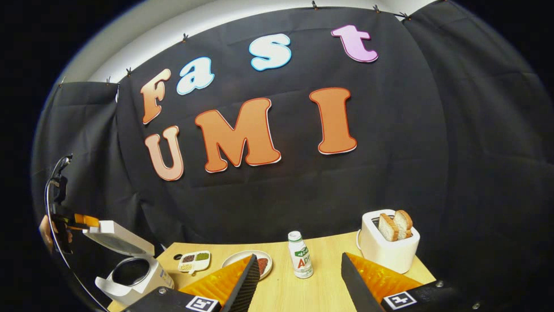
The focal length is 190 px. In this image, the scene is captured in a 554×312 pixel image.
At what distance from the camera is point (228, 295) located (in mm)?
73

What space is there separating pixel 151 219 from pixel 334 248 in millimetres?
1211

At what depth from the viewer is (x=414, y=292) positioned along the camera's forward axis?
4.6 centimetres

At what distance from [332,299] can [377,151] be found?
0.620 meters

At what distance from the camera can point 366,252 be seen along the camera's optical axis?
17.00 inches

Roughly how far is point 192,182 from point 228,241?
407 mm

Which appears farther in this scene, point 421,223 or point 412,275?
point 421,223

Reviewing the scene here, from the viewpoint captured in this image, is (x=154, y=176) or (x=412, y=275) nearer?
(x=412, y=275)

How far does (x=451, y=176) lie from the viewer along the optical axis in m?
0.523

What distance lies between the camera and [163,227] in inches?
38.86

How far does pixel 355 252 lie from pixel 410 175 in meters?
0.435

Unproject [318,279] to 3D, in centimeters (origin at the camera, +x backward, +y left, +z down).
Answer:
(-41.9, -11.5, 41.7)

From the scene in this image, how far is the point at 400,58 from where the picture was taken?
581 mm

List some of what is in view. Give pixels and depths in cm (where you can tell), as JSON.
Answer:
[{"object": "white toaster", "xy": [388, 244], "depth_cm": 31.1}, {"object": "rice cooker", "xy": [133, 275]}, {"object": "small bottle", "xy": [299, 254], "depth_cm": 42.5}, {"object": "divided dish", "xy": [195, 261], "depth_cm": 61.2}, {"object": "wooden table", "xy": [294, 309], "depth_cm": 30.7}, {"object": "plate", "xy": [260, 260]}]

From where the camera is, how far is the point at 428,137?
58.0cm

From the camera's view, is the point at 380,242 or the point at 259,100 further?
the point at 259,100

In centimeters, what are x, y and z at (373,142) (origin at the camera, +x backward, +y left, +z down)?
(-64.9, -37.6, -6.9)

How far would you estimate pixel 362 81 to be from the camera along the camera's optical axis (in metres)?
0.633
